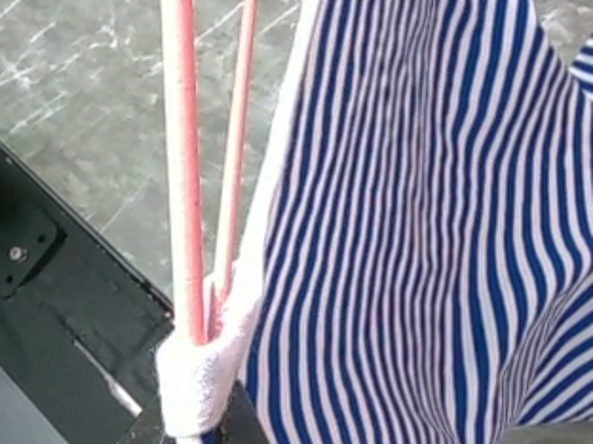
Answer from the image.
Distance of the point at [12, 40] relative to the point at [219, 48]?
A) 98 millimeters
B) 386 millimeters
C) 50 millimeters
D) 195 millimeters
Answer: D)
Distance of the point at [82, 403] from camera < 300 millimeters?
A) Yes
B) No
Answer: B)
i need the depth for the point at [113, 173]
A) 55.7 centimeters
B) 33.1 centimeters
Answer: A)
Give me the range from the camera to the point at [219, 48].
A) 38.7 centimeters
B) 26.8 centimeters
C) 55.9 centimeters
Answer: C)
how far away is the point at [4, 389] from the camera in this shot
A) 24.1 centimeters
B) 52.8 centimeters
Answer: B)
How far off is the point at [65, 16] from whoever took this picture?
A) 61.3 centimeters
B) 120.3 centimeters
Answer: A)
